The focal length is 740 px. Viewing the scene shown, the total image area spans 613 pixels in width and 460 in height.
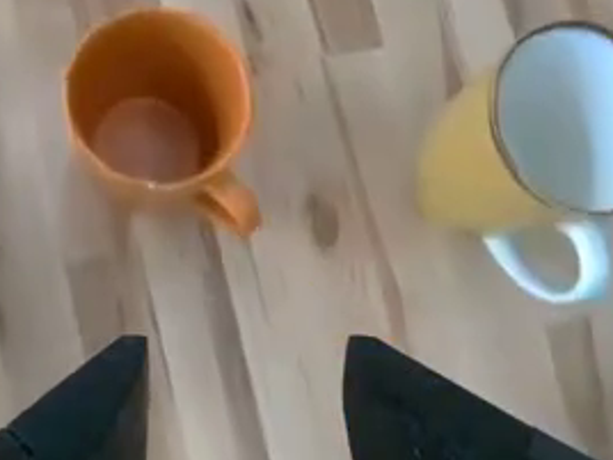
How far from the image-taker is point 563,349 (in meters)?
0.47

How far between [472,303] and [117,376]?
39.5cm

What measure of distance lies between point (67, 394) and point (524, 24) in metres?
0.48

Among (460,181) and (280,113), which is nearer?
(460,181)

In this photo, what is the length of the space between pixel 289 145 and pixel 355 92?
0.06 meters

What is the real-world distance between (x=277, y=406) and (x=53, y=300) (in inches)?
5.46

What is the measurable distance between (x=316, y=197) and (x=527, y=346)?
15.4cm

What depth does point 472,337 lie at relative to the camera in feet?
1.50

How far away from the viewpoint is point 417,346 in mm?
448

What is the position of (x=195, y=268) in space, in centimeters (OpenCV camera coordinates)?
(-6.4, 2.2, 42.0)

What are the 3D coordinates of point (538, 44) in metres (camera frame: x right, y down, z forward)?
(0.108, -0.088, 0.372)

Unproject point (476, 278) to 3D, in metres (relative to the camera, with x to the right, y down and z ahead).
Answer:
(0.100, 0.029, 0.466)

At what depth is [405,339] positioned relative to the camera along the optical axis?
44.7 cm

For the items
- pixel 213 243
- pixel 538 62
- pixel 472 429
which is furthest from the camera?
pixel 213 243

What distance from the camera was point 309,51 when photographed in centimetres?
46.5

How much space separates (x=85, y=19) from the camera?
0.43m

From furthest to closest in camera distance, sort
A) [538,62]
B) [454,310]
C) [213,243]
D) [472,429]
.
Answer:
[454,310] → [213,243] → [538,62] → [472,429]

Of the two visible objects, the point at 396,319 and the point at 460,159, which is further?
the point at 396,319

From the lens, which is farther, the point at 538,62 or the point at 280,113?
the point at 280,113

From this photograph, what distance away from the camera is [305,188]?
44.8 cm

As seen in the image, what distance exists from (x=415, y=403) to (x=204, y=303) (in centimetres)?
34.1

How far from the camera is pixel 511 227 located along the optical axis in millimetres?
410

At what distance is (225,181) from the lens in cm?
35.2
